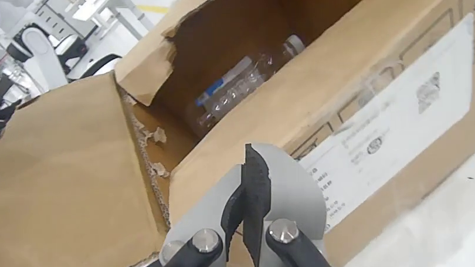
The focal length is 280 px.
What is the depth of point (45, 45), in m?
1.80
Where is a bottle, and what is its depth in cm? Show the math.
Position in the image: (249, 73)
Endpoints: (191, 124), (295, 34)
Size in pixels = sqrt((295 - 191)^2 + (124 - 34)^2) = 138 px
Actual size ≈ 18.0 cm
Distance from the camera = focal length * actual size / size in pixels = 280 * 18.0 / 138 = 36.5 cm
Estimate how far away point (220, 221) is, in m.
0.10
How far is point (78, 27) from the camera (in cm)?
434.1
